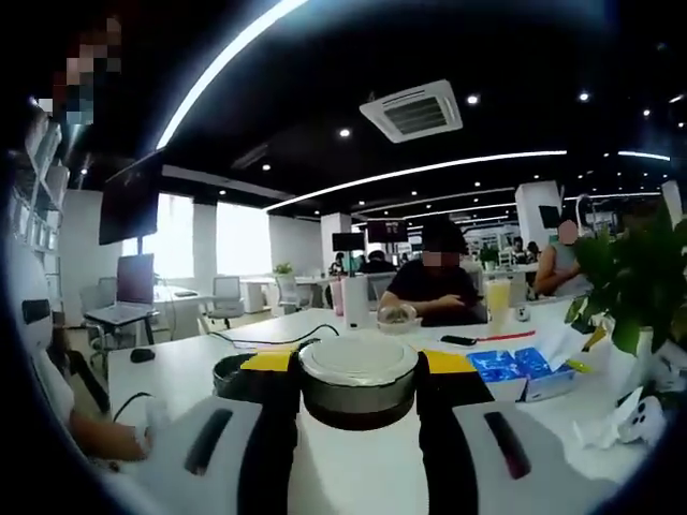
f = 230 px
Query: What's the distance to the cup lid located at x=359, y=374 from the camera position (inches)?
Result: 3 inches from the camera.
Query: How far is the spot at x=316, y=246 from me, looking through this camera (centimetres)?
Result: That's 658 centimetres.
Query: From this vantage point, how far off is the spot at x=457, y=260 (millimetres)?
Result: 1093 millimetres or so.
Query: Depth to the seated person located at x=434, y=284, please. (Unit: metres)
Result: Close to 1.07 metres.
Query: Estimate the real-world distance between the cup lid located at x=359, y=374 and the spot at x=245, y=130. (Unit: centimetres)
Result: 358 centimetres
